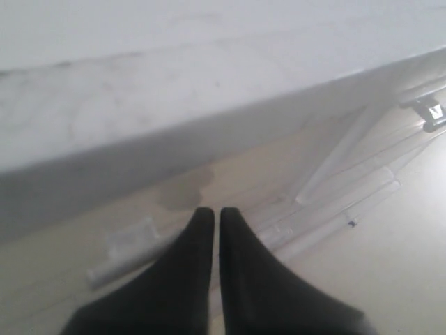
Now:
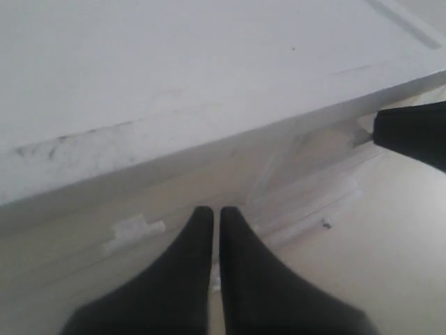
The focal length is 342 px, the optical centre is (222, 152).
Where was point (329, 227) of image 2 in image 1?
[354, 225]
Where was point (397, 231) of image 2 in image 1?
[428, 229]
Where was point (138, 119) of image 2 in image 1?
[152, 52]
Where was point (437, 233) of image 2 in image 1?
out of view
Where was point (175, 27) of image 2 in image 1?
out of view
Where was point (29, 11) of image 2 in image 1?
out of view
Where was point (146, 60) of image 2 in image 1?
out of view
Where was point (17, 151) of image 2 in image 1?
out of view
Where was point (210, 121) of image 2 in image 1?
[275, 64]
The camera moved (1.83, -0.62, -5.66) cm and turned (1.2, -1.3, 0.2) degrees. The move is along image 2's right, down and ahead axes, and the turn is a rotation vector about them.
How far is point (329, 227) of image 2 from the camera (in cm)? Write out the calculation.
Match in image 1: (354, 225)
Lens distortion: small
Corrected for the turn = (354, 225) rotated by (-1.2, 1.3, -0.2) degrees = (364, 233)
Parallax in x = 364 − 329 = 35 px
Pixels from centre = 364 − 222 = 142 px
Depth = (focal length × move right − pixels from centre × move ahead) ÷ parallax = (342 × 1.83 − 142 × (-5.66)) ÷ 35 = (625.86 − (-803.72)) ÷ 35 = 1429.58 ÷ 35 = 40.8 cm
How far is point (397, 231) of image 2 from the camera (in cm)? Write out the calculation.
Match in image 1: (428, 229)
Lens distortion: small
Corrected for the turn = (428, 229) rotated by (-1.2, 1.3, -0.2) degrees = (440, 237)
Parallax in x = 440 − 397 = 43 px
Pixels from centre = 440 − 222 = 218 px
Depth = (focal length × move right − pixels from centre × move ahead) ÷ parallax = (342 × 1.83 − 218 × (-5.66)) ÷ 43 = (625.86 − (-1233.88)) ÷ 43 = 1859.74 ÷ 43 = 43.2 cm
